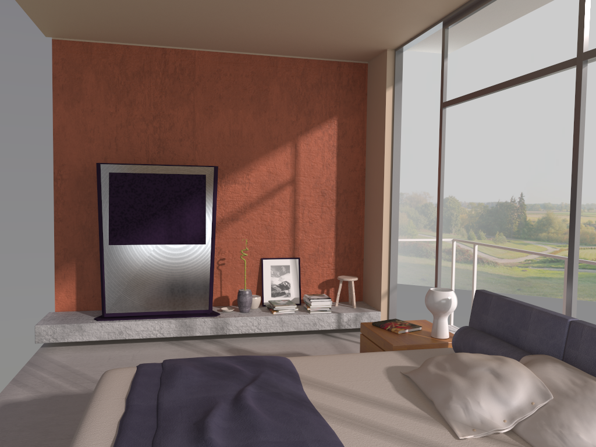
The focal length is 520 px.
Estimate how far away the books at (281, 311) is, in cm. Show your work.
Edges: (268, 310), (296, 309)
Physical size ≈ 31.3 cm
Apparent size = √((296 - 268)² + (310 - 309)²) = 28 px
Depth = focal length × physical size / apparent size = 520 × 31.3 / 28 = 581.3 cm
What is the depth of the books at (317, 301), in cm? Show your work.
Edges: (303, 299), (332, 303)
Physical size ≈ 32.7 cm
Apparent size = √((332 - 303)² + (303 - 299)²) = 29 px
Depth = focal length × physical size / apparent size = 520 × 32.7 / 29 = 586.3 cm
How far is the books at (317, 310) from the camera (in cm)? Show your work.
Edges: (307, 310), (331, 310)
Physical size ≈ 27.3 cm
Apparent size = 331 - 307 = 24 px
Depth = focal length × physical size / apparent size = 520 × 27.3 / 24 = 591.5 cm
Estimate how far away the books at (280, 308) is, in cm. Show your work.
Edges: (267, 308), (297, 309)
Physical size ≈ 33.5 cm
Apparent size = √((297 - 267)² + (309 - 308)²) = 30 px
Depth = focal length × physical size / apparent size = 520 × 33.5 / 30 = 580.7 cm
